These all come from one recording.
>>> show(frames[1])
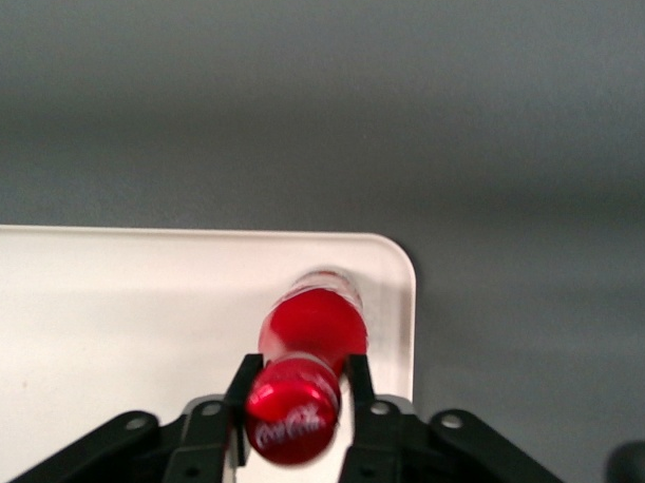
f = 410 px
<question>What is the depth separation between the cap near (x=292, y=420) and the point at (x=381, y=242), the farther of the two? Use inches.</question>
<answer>7.5 in more distance.</answer>
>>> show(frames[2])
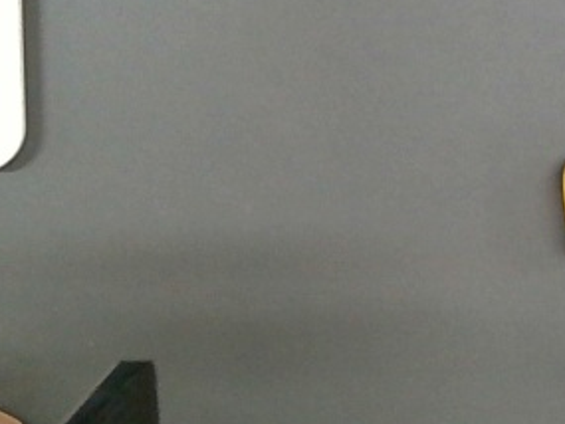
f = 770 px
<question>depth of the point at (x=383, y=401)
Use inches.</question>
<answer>Estimated at 23.8 in.</answer>
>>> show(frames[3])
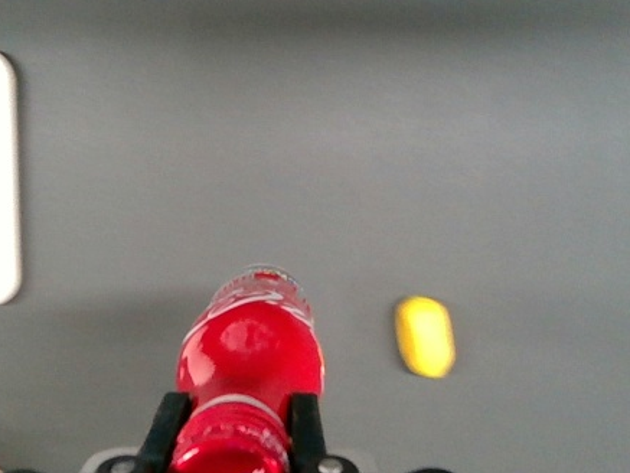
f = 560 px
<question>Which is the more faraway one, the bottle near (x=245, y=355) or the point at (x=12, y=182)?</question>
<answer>The point at (x=12, y=182) is deeper.</answer>
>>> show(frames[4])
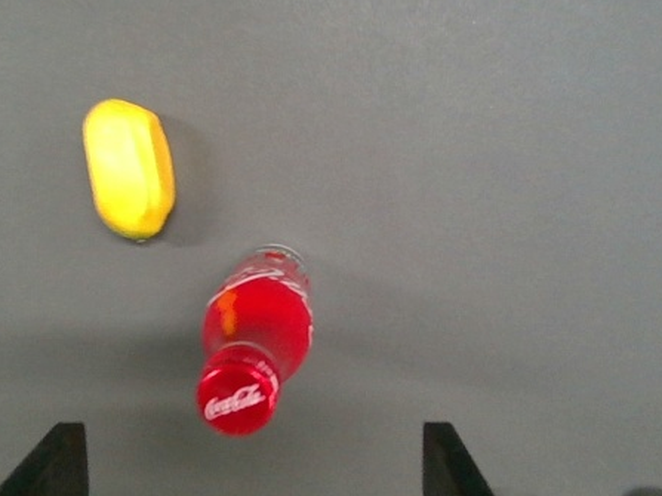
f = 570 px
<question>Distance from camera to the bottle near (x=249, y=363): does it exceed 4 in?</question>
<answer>yes</answer>
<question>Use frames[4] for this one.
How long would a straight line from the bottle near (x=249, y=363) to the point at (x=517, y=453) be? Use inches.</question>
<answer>They're about 10.9 in apart.</answer>
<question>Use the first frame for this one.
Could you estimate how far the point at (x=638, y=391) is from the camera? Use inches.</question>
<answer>That's 11.0 in.</answer>
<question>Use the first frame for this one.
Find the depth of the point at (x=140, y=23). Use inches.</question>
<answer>The camera is 12.6 in from the point at (x=140, y=23).</answer>
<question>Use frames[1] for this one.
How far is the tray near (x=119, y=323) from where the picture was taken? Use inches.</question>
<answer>Estimated at 12.4 in.</answer>
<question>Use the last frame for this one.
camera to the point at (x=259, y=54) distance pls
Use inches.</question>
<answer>It's roughly 13.6 in from the lens.</answer>
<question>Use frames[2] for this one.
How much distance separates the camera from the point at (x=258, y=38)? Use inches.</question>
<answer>It's about 22.0 in away.</answer>
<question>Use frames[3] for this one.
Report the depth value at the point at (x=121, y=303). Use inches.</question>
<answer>It's about 22.4 in away.</answer>
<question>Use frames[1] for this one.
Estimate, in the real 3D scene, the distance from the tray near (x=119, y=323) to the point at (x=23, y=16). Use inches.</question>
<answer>About 10.3 in.</answer>
